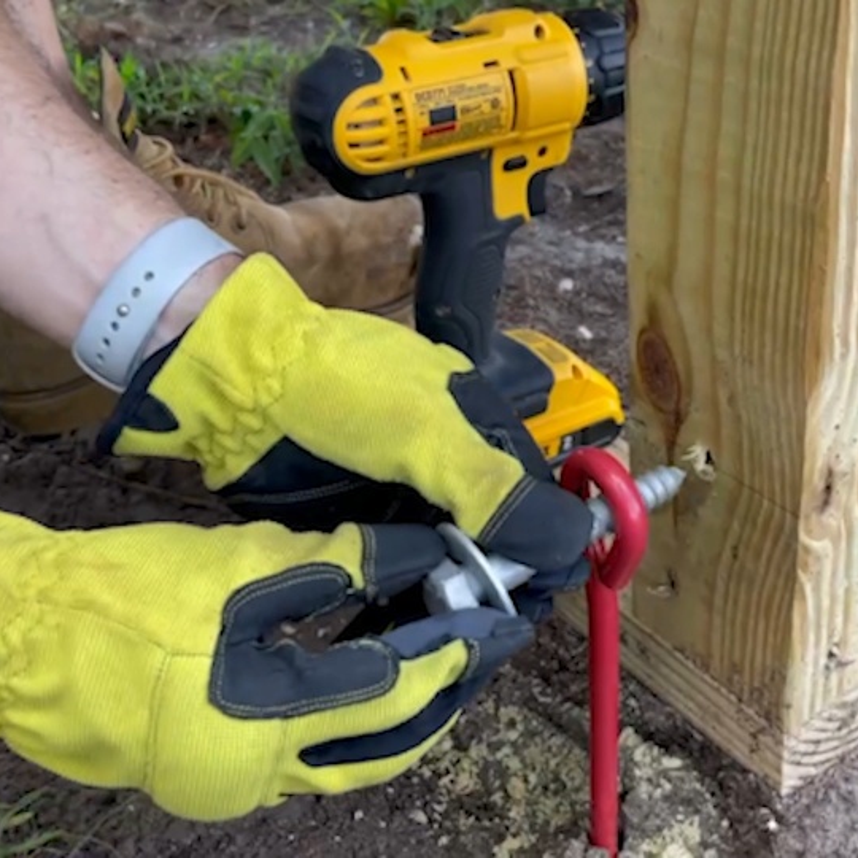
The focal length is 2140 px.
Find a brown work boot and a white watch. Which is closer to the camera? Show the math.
Brown work boot: pixel (245, 220), depth ≈ 102.7 cm
White watch: pixel (142, 297), depth ≈ 74.5 cm
Compare the depths: 74.5 < 102.7
Closer to the camera: white watch
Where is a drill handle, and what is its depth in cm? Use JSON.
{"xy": [461, 262], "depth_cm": 94.4}
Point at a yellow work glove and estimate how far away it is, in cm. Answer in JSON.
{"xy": [158, 657], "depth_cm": 64.0}
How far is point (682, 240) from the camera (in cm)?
69.9
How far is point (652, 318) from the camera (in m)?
0.728
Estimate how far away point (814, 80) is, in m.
0.632
